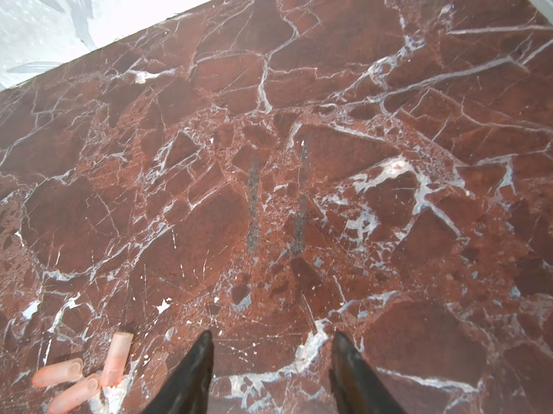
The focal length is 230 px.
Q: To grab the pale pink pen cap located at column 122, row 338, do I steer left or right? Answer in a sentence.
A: To grasp the pale pink pen cap located at column 122, row 338, the jaws have to slide left.
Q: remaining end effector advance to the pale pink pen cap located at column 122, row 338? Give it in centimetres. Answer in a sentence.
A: The along-axis distance from the fingertips to the pale pink pen cap located at column 122, row 338 works out to 7.2 centimetres.
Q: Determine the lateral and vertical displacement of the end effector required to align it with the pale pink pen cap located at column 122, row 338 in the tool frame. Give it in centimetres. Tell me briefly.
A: It's 12.4 centimetres to the left and 9.6 centimetres down.
